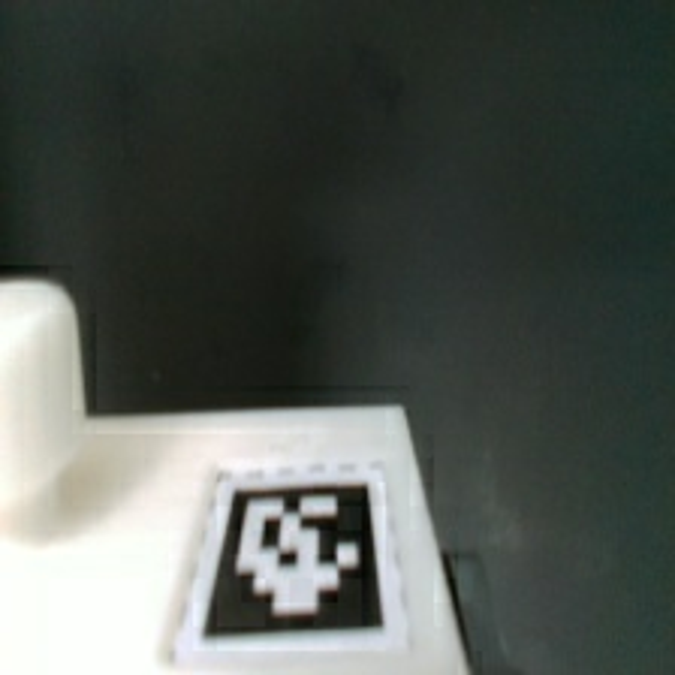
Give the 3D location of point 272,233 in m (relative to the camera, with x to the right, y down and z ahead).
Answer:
(-0.019, -0.015, 0.128)

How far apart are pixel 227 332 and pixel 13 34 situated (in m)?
0.066

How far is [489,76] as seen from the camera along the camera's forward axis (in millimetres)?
124

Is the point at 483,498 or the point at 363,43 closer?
the point at 363,43

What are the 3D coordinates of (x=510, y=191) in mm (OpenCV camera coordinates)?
(46, -21, 129)

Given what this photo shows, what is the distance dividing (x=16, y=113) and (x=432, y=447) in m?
0.122

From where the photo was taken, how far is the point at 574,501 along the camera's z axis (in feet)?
0.481

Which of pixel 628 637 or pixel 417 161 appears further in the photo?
pixel 628 637

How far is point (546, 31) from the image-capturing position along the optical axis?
123 millimetres

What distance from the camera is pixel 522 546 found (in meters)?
0.149

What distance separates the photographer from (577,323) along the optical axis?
13.7 cm

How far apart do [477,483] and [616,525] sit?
0.045 m

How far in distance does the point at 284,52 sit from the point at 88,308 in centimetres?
6.6

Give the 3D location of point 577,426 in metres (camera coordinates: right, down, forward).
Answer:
(0.070, 0.016, 0.142)

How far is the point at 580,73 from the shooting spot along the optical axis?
0.409ft

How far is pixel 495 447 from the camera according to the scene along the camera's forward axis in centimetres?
14.2

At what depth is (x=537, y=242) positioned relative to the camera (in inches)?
5.20

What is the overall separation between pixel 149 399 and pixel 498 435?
0.332 ft

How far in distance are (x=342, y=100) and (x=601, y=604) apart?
0.121 meters

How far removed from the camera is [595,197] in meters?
0.131
